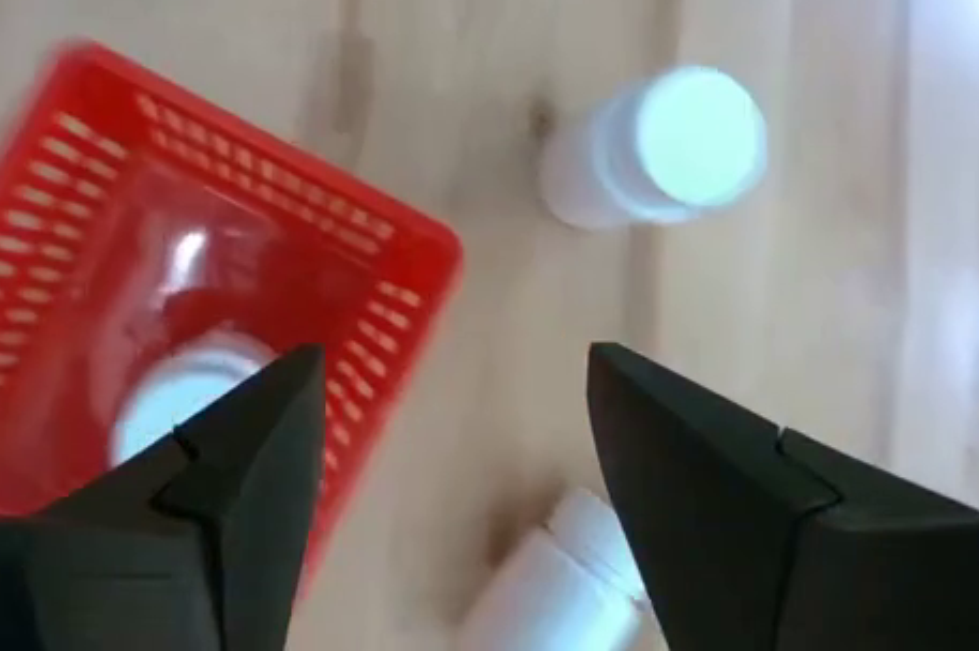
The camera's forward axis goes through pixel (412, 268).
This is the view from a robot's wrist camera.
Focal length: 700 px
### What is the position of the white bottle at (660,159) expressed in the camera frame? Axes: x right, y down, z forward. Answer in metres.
(0.063, -0.025, 0.176)

